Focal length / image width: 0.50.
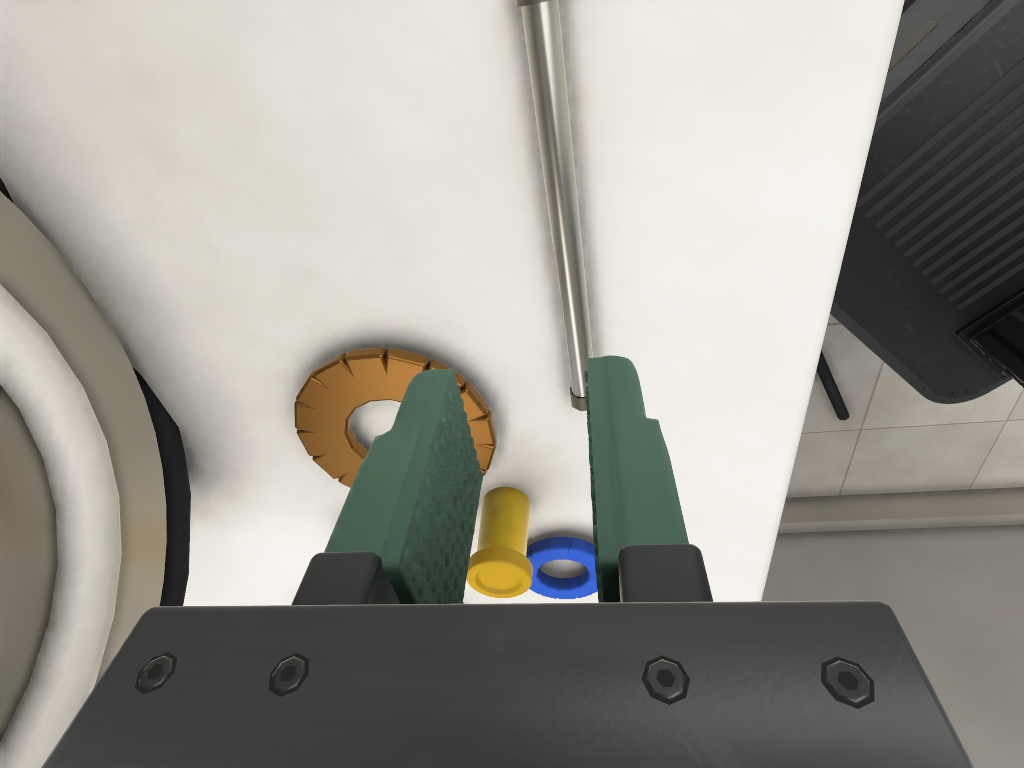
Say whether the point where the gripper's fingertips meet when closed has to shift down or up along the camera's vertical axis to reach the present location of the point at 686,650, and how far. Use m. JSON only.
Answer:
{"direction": "down", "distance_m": 0.019}

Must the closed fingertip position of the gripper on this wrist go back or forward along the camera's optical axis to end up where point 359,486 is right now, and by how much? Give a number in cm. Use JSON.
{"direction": "back", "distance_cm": 3.6}

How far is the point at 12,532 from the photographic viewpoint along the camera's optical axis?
215 millimetres

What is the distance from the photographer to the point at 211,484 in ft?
1.120

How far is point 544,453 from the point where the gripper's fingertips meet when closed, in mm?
176

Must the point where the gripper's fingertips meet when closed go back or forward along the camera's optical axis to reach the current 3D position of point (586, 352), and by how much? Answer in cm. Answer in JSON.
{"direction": "forward", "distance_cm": 11.4}

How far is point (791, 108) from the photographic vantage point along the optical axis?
0.620 ft

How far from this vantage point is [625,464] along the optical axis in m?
0.089

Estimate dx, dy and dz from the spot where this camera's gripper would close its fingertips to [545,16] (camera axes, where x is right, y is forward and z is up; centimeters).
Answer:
(0.6, 3.6, 12.7)

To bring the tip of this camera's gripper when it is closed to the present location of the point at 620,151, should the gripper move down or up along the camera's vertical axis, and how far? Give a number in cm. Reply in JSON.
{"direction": "up", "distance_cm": 9.9}

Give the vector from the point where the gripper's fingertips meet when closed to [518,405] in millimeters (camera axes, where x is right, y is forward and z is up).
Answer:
(-1, 152, -2)

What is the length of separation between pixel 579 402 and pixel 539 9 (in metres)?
0.161

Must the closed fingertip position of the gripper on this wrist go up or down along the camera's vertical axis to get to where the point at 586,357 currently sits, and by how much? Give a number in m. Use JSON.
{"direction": "up", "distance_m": 0.022}

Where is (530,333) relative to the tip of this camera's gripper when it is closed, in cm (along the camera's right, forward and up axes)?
(0.5, 12.3, 3.4)

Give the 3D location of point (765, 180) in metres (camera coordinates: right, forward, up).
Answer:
(0.099, 0.204, 0.079)

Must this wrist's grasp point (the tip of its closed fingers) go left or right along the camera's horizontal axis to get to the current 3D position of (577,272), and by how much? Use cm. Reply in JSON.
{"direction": "right", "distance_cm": 2.3}

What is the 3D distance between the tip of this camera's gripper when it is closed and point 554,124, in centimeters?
11.6

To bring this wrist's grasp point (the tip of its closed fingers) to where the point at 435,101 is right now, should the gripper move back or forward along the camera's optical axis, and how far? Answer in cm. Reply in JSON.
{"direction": "forward", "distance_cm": 6.5}
